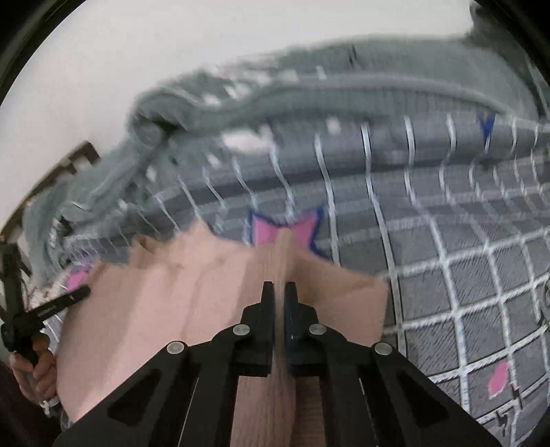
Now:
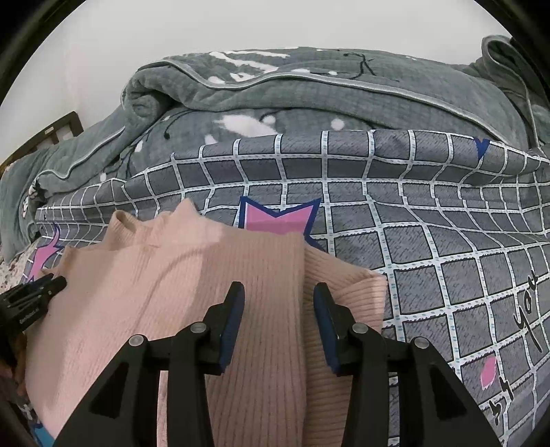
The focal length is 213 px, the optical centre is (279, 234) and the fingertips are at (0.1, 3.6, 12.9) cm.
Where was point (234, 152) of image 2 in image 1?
[235, 168]
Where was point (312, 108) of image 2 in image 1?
[305, 112]
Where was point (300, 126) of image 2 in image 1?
[296, 132]
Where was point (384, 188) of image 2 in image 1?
[390, 183]
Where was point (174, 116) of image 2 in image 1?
[177, 141]
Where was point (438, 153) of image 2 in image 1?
[439, 137]
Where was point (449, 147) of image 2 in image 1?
[451, 129]
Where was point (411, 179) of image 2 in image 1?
[418, 168]
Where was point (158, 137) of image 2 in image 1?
[164, 161]
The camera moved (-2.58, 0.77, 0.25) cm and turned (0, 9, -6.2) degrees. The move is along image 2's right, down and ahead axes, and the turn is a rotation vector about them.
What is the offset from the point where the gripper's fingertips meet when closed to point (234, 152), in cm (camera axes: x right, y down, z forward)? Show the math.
In image 1: (235, 168)
Lens distortion: small
Corrected for the turn = (235, 168) rotated by (0, -9, 6.2) degrees = (207, 159)
Parallax in x = 207 - 234 = -27 px
Pixels from centre = 207 - 279 = -72 px
Depth = (focal length * move right - pixels from centre * move ahead) / parallax = (213 * (-2.58) - (-72) * 0.25) / (-27) = (-549.54 - (-18)) / (-27) = -531.54 / (-27) = 19.7 cm
Right of the camera ~ -4.4 cm
Down from the camera ~ -8.1 cm
Offset = (right, down, depth) - fingertips = (-4.4, -8.1, 19.7) - (0.1, 3.6, 12.9) = (-4.5, -11.7, 6.8) cm
Between the fingers? no
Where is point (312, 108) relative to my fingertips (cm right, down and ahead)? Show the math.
In image 1: (305, 112)
Lens distortion: noticeable, but triangulation still works here
Corrected for the turn = (305, 112) rotated by (0, -9, 6.2) degrees = (284, 115)
Parallax in x = 284 - 312 = -28 px
Pixels from centre = 284 - 279 = 5 px
Depth = (focal length * move right - pixels from centre * move ahead) / parallax = (213 * (-2.58) - 5 * 0.25) / (-28) = (-549.54 - 1.25) / (-28) = -550.79 / (-28) = 19.7 cm
Right of the camera ~ 3.6 cm
Down from the camera ~ -13.5 cm
Offset = (right, down, depth) - fingertips = (3.6, -13.5, 19.7) - (0.1, 3.6, 12.9) = (3.5, -17.1, 6.8) cm
Between the fingers? no
